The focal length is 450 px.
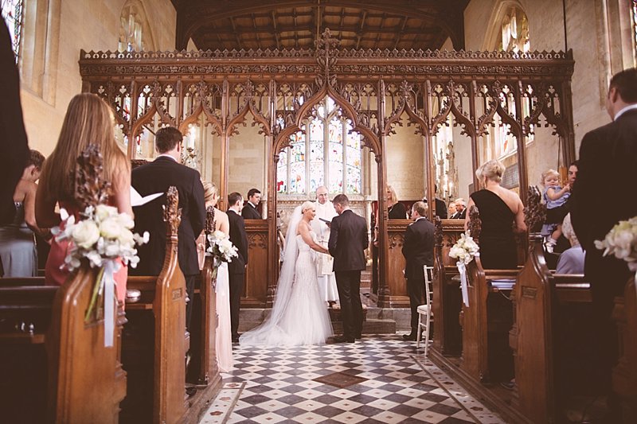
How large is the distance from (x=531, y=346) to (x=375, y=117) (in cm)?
589

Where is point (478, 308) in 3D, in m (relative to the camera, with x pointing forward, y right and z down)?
(3.68, 1.30, 0.78)

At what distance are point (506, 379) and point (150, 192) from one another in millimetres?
3132

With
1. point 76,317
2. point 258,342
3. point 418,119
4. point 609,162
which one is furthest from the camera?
point 418,119

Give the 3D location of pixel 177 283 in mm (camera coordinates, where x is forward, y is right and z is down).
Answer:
(2768, -856, 436)

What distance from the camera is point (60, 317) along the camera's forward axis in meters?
1.74

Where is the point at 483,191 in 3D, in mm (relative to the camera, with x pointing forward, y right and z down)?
(4270, 1552, -194)

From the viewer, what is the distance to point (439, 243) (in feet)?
16.4

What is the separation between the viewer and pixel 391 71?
800 centimetres

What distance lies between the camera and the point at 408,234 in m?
6.12

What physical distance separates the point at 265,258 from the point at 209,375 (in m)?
3.85

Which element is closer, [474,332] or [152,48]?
[474,332]

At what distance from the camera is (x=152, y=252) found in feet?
9.96

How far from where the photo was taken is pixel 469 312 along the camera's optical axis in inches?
154

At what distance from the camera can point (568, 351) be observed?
9.51 ft

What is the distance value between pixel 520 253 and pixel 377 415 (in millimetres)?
4085

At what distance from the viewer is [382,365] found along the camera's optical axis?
475 centimetres

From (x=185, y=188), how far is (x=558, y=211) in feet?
13.8

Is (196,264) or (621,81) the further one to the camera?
(196,264)

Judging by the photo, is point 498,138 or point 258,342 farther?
point 498,138

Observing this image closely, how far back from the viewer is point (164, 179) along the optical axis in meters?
3.13

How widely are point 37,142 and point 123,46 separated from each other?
168 inches

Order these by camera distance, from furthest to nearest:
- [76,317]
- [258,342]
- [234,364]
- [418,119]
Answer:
[418,119], [258,342], [234,364], [76,317]
